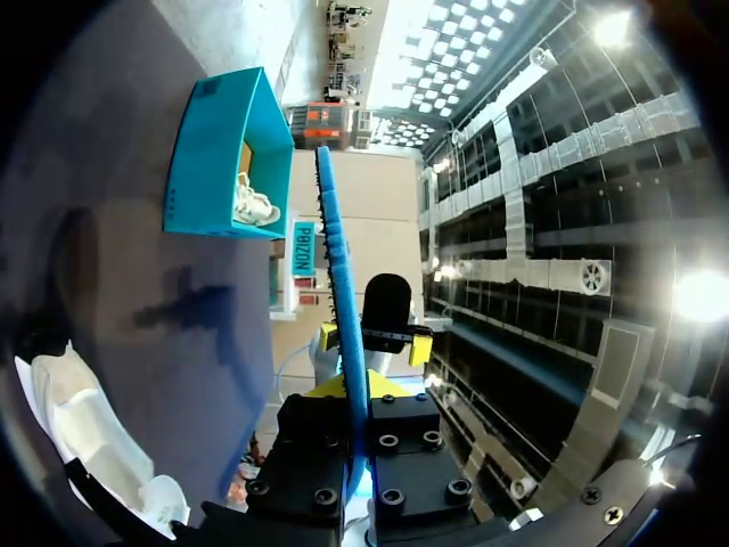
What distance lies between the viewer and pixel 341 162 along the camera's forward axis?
8.046 feet

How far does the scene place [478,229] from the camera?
5806 mm

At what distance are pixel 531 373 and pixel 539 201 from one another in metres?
3.42

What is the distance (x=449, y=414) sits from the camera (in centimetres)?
583.2

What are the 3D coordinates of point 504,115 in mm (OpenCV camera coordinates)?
(3328, -3853, 3955)

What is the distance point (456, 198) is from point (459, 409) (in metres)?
5.86

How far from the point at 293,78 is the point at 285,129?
4285 millimetres

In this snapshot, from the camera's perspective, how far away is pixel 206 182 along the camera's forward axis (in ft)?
0.94

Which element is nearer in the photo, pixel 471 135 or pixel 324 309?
pixel 324 309

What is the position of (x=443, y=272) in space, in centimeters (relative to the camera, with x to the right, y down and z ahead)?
(250.7, -20.0, 716.9)

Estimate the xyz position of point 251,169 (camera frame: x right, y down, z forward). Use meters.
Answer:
(-0.339, -0.335, 0.623)

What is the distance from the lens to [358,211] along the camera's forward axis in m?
2.45

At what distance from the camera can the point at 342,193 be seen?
2.44 meters

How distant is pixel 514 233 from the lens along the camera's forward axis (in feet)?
14.29

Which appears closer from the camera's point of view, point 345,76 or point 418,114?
point 345,76

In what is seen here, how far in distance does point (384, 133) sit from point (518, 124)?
4.22 meters

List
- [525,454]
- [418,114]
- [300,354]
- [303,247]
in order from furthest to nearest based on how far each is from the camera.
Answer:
[418,114]
[525,454]
[300,354]
[303,247]

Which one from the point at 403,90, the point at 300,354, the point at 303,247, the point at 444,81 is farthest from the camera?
the point at 403,90

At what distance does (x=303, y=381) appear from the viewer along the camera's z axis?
2122 mm

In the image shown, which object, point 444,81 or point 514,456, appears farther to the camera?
point 444,81

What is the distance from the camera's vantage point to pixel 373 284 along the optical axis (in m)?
0.35

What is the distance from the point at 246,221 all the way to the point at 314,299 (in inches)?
63.58

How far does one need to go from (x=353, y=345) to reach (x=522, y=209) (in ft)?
17.52
